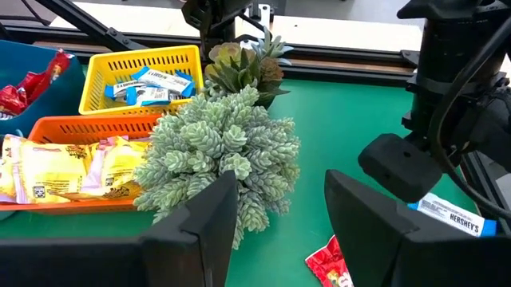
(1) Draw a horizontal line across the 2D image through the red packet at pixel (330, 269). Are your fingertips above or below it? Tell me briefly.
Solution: In the 2D image, the fingertips are above the red packet at pixel (330, 269).
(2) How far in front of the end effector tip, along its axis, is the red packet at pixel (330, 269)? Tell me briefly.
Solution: 11.0 cm.
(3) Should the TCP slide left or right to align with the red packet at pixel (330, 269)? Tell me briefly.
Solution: From what I can see, right.
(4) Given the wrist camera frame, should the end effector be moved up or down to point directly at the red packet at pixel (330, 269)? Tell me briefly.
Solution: Direction: down.
